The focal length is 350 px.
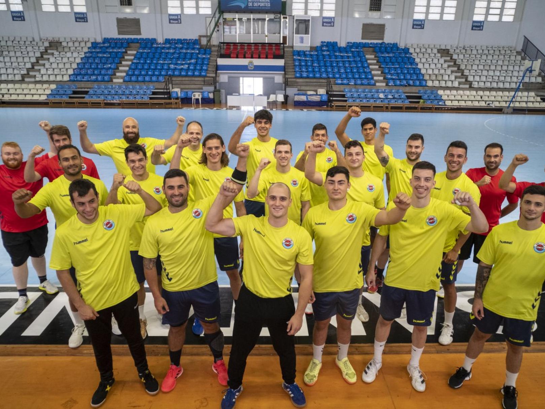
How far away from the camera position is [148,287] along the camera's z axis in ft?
17.5

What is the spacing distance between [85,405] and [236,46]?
33.4 metres

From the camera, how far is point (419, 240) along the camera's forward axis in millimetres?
3368

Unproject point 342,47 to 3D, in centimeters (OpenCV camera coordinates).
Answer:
(672, -1497, 3328)

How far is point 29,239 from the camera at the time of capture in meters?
4.57

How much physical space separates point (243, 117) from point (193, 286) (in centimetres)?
1839

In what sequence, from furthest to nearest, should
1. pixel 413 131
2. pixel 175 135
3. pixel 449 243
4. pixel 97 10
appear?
pixel 97 10 → pixel 413 131 → pixel 175 135 → pixel 449 243

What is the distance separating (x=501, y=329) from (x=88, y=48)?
37894mm

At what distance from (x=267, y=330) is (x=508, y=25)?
131 ft

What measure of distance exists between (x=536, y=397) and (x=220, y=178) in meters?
4.00

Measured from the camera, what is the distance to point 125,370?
144 inches

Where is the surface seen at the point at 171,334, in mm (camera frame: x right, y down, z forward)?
(-997, 1282, 3466)

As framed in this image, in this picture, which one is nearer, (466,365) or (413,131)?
(466,365)

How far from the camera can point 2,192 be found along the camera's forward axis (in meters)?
4.29

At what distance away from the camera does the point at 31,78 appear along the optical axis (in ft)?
96.4

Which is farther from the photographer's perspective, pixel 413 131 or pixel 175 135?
pixel 413 131

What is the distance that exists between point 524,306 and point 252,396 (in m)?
2.64

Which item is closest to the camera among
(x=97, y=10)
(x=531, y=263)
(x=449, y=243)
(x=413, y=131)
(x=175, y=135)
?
(x=531, y=263)

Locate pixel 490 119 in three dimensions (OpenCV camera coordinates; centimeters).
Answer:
(1423, -554, 2259)

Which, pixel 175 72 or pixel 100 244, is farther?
pixel 175 72

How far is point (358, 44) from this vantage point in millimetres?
33476

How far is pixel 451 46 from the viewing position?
109 feet

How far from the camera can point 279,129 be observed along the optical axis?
1628cm
